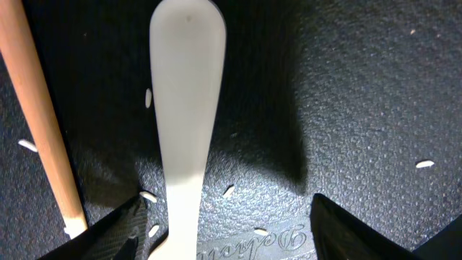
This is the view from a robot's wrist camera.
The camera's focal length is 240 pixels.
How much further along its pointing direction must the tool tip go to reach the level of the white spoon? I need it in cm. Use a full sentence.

The along-axis distance from the fingertips to the white spoon works out to 0.7 cm.

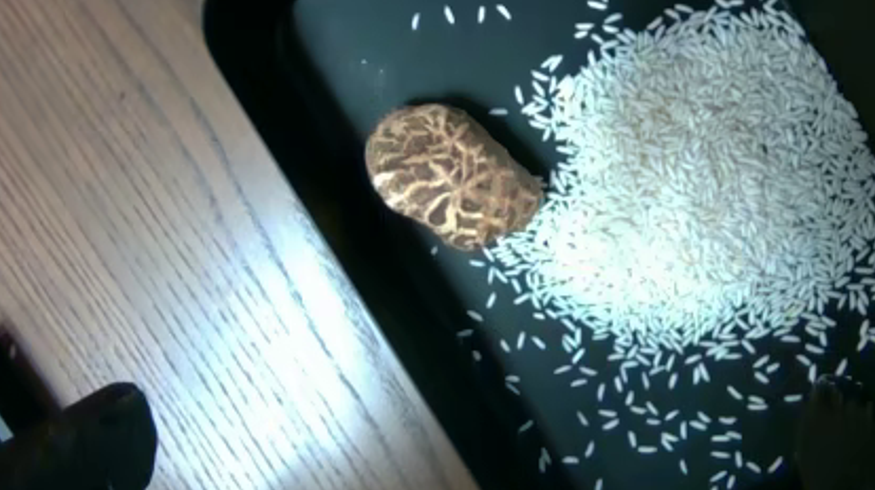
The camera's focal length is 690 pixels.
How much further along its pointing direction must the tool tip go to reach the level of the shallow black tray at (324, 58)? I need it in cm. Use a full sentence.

The along-axis distance from the fingertips to the shallow black tray works out to 18.2 cm.

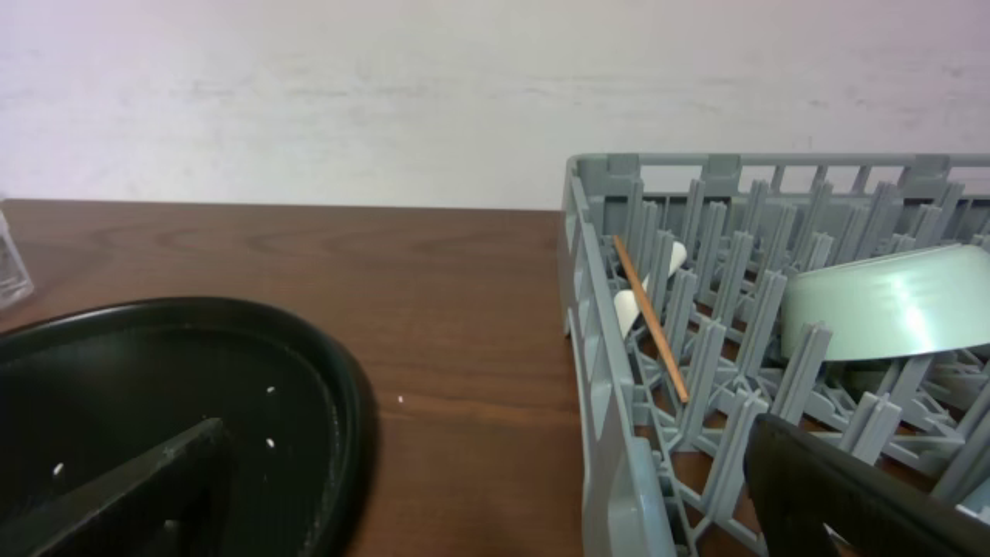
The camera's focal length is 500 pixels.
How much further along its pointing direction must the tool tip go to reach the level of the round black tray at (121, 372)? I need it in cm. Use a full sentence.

The along-axis distance from the fingertips to the round black tray works out to 23.1 cm.

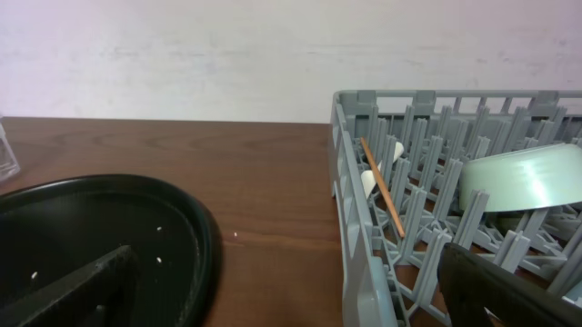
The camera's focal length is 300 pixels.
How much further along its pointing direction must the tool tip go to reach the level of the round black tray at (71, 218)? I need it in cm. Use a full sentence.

The along-axis distance from the fingertips to the round black tray works out to 23.1 cm.

